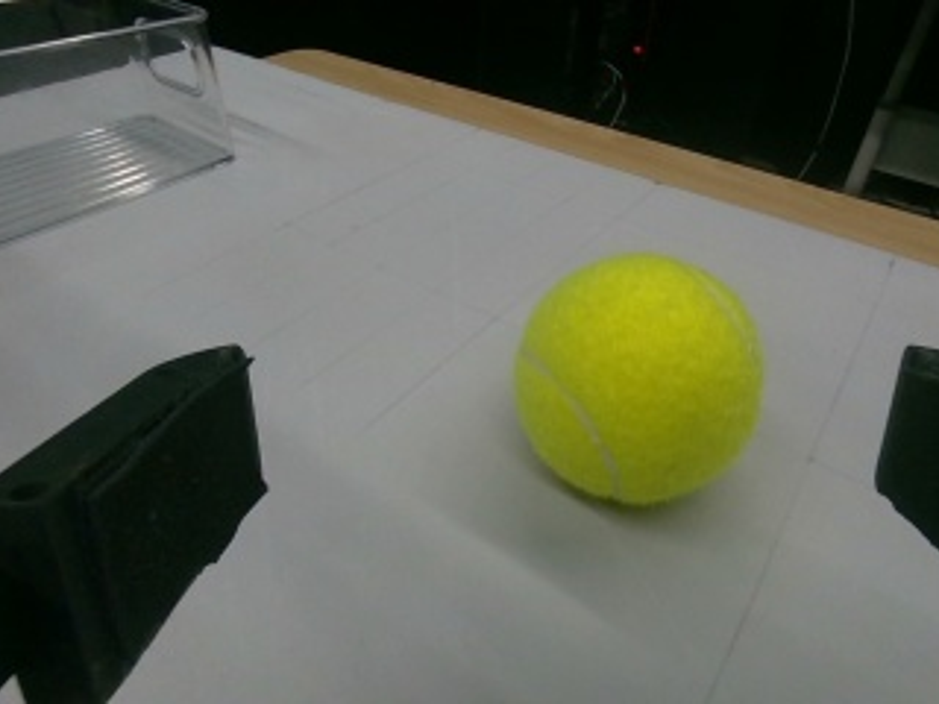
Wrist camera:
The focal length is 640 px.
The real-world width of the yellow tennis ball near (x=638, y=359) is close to 6.1 centimeters.
